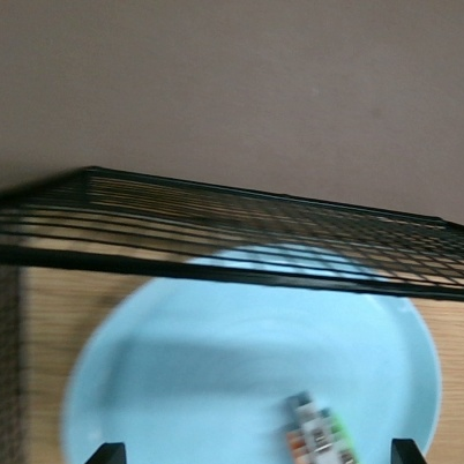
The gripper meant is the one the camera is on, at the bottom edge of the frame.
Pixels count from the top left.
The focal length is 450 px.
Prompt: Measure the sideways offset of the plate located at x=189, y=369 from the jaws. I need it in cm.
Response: From here, 4.0 cm left.

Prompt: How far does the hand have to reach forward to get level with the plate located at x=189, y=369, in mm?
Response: 61 mm.

